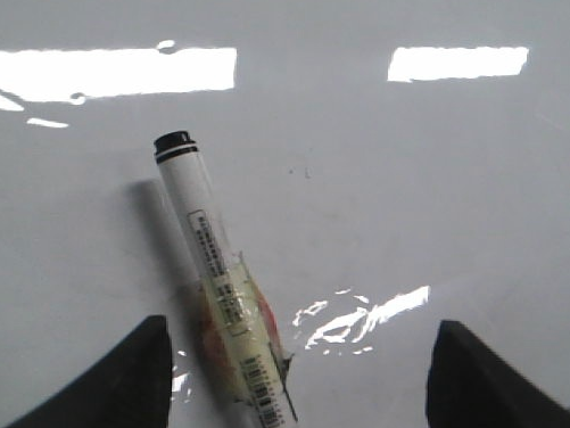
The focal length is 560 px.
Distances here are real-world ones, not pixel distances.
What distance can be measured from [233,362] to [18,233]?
0.083 meters

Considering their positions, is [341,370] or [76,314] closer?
[76,314]

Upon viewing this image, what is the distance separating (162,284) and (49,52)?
3.65 inches

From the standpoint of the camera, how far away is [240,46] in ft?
0.823

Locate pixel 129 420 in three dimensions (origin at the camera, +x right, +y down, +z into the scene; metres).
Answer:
(-0.024, 0.031, 0.088)

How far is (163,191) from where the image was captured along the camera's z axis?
215 millimetres

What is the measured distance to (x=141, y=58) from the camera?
22.4 cm

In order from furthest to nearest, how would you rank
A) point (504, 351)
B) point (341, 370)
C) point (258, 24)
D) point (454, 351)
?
point (504, 351), point (258, 24), point (341, 370), point (454, 351)

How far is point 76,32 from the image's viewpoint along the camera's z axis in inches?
8.39

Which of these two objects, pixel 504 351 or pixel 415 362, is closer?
pixel 415 362

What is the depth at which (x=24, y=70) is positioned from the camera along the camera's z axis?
7.88 inches

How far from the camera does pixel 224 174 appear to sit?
0.231 metres

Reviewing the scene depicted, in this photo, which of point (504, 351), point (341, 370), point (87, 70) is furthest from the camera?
point (504, 351)

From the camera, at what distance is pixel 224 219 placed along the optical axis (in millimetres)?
226

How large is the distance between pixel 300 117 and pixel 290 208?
1.79 inches

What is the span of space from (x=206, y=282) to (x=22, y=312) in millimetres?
58

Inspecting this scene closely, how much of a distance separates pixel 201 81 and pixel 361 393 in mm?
148

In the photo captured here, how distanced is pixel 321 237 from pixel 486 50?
191 mm

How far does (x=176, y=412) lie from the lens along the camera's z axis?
19.9 cm

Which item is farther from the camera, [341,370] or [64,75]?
[341,370]

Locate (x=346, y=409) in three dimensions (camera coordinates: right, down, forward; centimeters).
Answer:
(2.6, 8.1, 23.5)

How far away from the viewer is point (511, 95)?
356 mm

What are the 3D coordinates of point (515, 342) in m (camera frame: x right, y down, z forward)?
(0.124, 0.068, 0.300)
